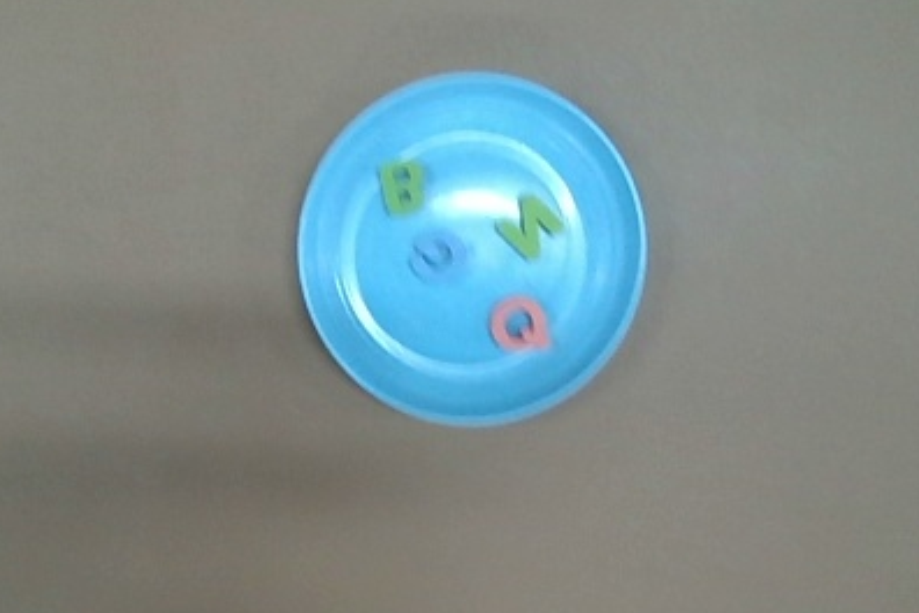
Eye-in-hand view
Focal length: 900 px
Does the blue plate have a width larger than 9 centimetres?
Yes
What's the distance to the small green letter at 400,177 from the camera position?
52.1 centimetres
